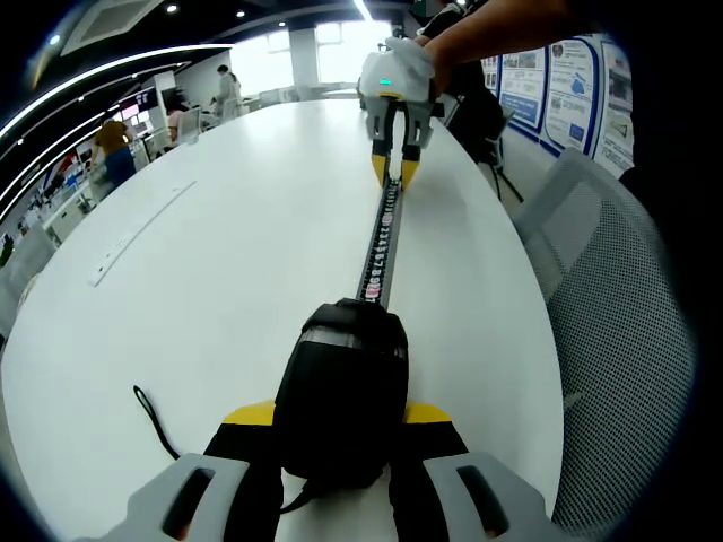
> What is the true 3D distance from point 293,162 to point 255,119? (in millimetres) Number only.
865
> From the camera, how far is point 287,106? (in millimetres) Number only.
1182
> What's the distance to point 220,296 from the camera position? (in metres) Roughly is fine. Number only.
0.20
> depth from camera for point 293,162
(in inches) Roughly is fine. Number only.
16
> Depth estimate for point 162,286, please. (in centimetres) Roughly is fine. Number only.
21
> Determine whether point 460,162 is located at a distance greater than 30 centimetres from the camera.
Yes.
